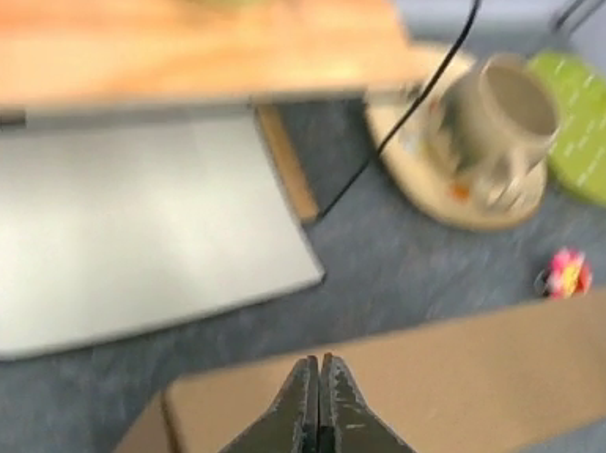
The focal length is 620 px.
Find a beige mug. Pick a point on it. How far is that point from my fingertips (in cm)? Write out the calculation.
Where the fingertips would meet: pixel (320, 372), depth ≈ 14.9 cm
Beige mug: pixel (495, 120), depth ≈ 49.1 cm
Forward = object depth − fingertip depth = 49.1 − 14.9 = 34.2 cm
Right of the fingertips ≈ 13.5 cm
Down from the fingertips ≈ -15.8 cm
Distance = √(forward² + right² + down²) = √(34.2² + 13.5² + (-15.8)²) = 40.0 cm
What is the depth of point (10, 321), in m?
0.336
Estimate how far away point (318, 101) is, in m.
0.548
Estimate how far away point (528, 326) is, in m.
0.292
